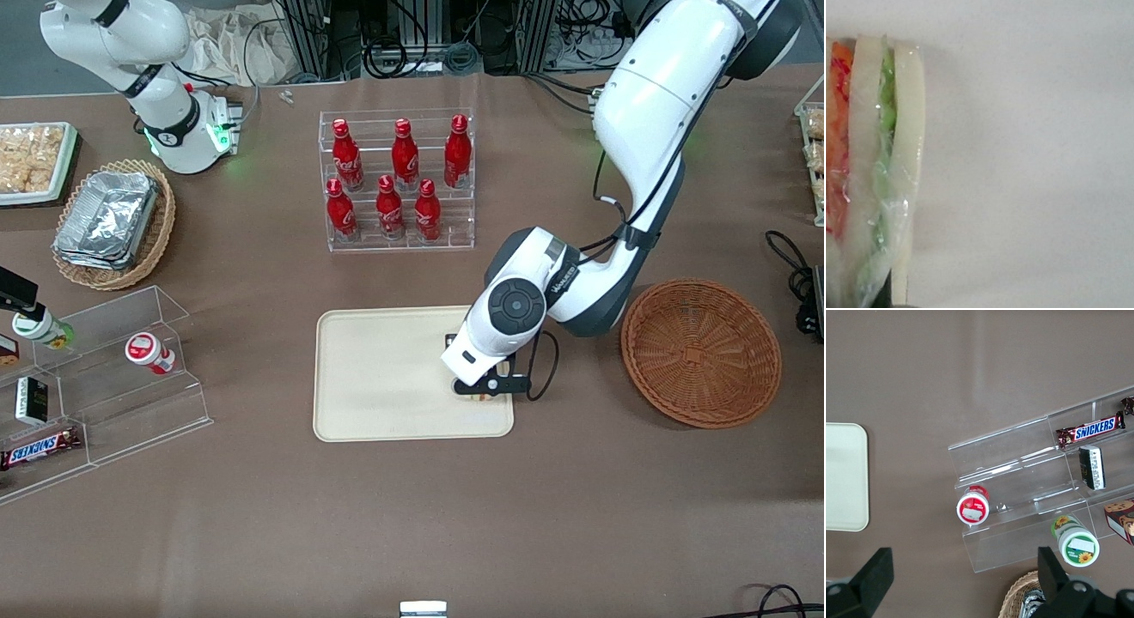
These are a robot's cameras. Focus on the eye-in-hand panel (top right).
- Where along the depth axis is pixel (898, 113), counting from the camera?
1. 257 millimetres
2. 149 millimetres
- 2.
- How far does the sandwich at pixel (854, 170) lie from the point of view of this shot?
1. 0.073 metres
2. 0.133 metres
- 2.
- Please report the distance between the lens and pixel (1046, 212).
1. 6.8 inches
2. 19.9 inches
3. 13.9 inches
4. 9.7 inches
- 4.
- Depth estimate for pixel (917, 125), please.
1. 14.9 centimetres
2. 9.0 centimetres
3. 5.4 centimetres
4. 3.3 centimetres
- 1.
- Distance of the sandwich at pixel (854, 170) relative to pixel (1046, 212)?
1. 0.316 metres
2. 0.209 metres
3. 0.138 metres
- 3.
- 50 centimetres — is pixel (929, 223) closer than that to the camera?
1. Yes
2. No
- 1.
